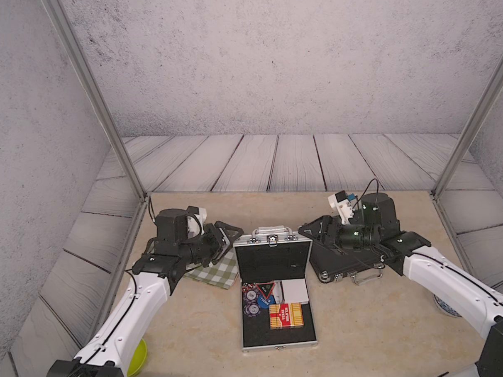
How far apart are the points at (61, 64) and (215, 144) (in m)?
0.475
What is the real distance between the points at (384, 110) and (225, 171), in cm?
59.4
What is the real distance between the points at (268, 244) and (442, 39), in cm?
72.6
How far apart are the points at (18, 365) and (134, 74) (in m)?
0.788
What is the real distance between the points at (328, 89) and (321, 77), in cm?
4.4
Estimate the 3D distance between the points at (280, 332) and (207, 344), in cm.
20.3
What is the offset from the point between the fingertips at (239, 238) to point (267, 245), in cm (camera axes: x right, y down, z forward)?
7.0, 1.8, -1.1
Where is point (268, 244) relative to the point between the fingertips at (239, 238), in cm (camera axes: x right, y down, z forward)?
7.4, 1.5, -1.2
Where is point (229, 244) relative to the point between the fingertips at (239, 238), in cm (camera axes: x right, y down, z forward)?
-1.4, 0.7, -9.2
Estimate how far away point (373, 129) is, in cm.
106.6
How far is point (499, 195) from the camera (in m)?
0.944
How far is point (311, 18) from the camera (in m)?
0.813
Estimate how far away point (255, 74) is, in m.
0.923
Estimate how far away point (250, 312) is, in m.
0.892
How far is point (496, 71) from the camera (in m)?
0.896
